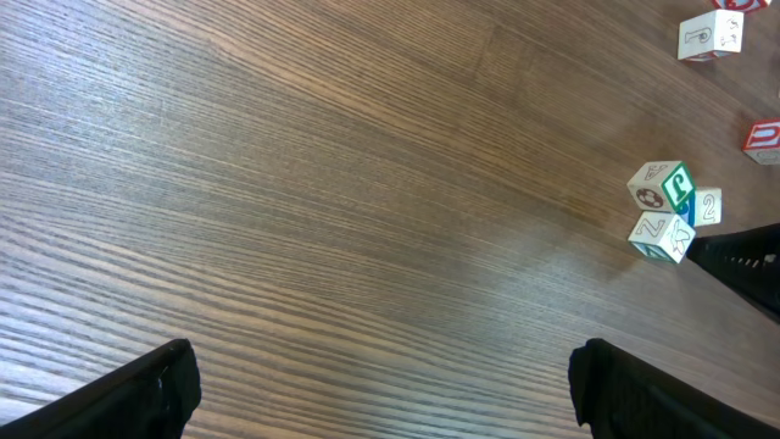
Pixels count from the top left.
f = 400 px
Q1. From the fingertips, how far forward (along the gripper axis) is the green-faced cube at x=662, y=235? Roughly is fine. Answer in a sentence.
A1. For the fingertips to be even with the green-faced cube at x=662, y=235, the arm must advance 20 cm.

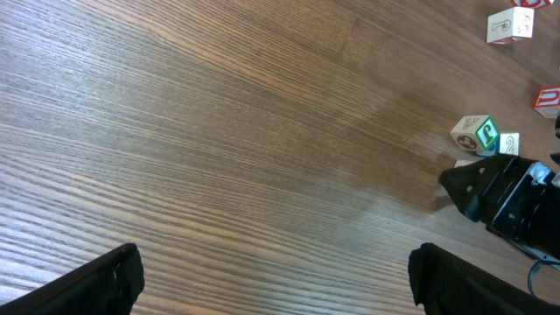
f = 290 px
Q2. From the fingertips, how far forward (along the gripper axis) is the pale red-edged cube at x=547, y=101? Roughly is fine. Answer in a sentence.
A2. For the fingertips to be even with the pale red-edged cube at x=547, y=101, the arm must advance 28 cm.

